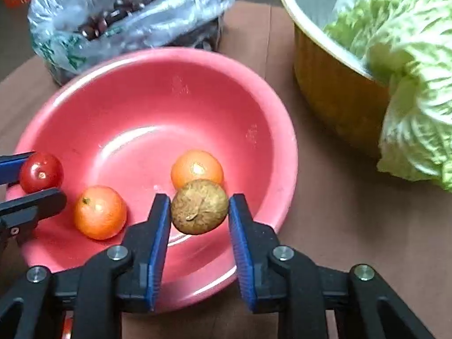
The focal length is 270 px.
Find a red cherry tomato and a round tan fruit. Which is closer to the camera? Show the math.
Red cherry tomato: pixel (41, 173), depth ≈ 14.1 cm
Round tan fruit: pixel (198, 206), depth ≈ 11.2 cm
Comparison: 11.2 < 14.1
Closer to the camera: round tan fruit
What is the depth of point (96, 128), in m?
0.228
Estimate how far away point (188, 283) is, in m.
0.113
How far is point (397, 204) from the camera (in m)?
0.169
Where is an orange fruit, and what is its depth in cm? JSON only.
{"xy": [100, 210], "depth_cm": 16.9}
